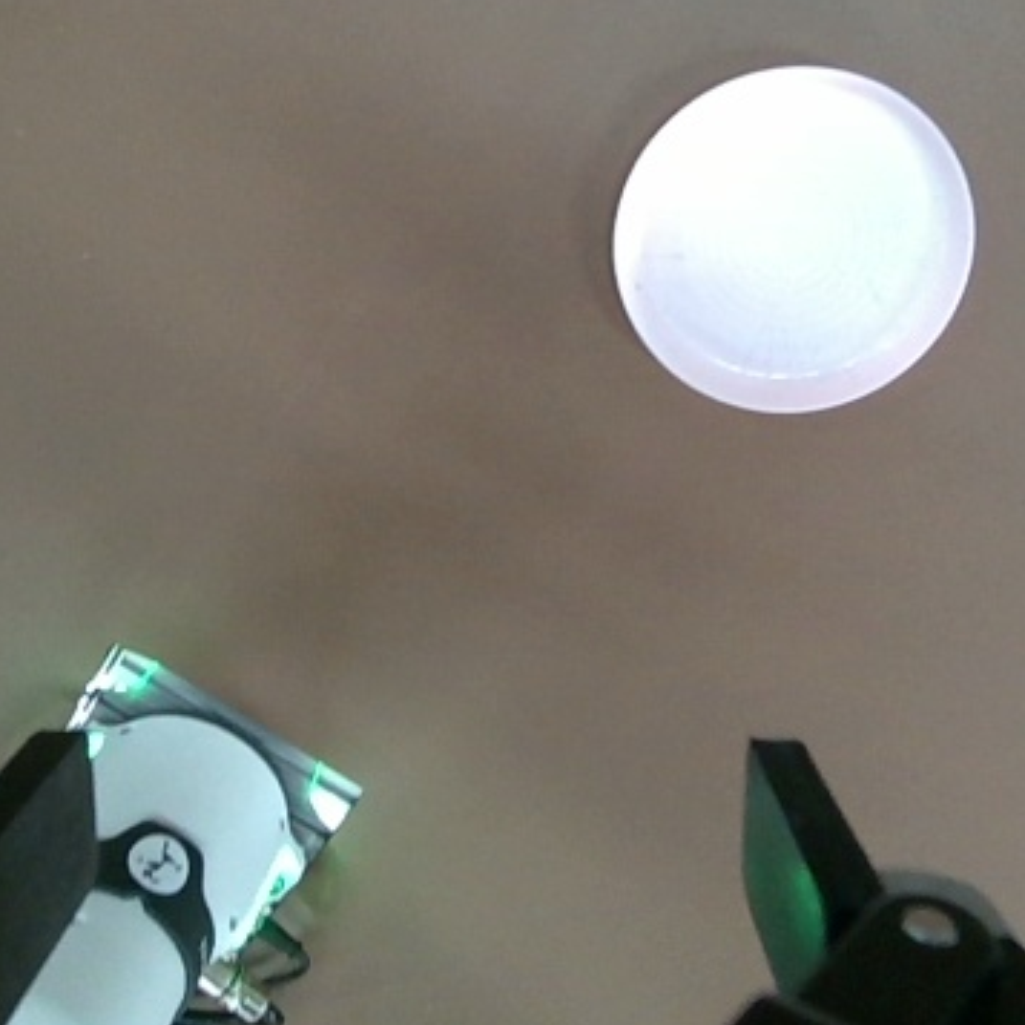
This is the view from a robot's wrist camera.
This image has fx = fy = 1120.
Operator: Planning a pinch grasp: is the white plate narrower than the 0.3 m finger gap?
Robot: Yes
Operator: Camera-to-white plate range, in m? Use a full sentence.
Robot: The camera sees the white plate at a depth of 0.594 m.
